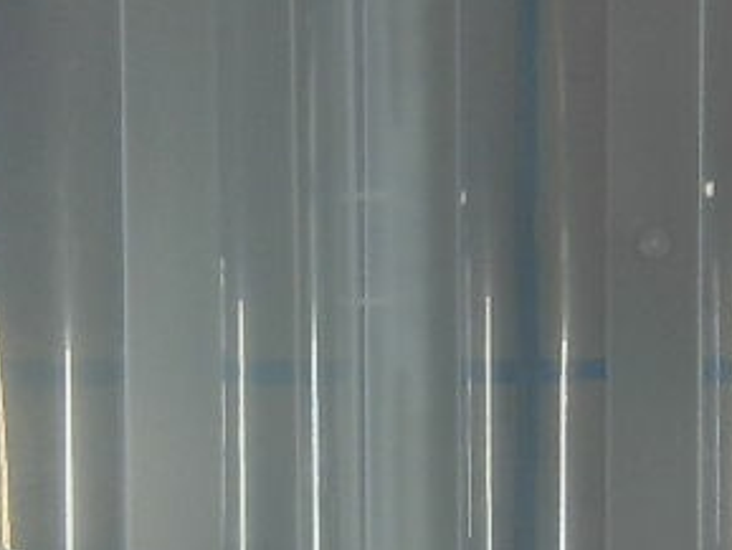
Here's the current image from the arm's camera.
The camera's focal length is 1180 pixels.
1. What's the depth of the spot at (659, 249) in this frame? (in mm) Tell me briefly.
It's roughly 472 millimetres from the lens.
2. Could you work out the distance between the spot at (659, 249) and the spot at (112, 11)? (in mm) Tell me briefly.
That's roughly 239 millimetres.
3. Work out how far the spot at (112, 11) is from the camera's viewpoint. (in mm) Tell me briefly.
About 477 millimetres from the camera.
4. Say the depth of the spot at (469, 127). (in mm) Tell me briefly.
About 474 millimetres.
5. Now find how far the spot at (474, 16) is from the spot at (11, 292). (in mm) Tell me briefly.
roughly 216 millimetres
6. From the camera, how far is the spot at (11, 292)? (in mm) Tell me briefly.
I'd estimate 483 millimetres.
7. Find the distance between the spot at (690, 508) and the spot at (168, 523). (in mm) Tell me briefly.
Roughly 213 millimetres in a straight line.
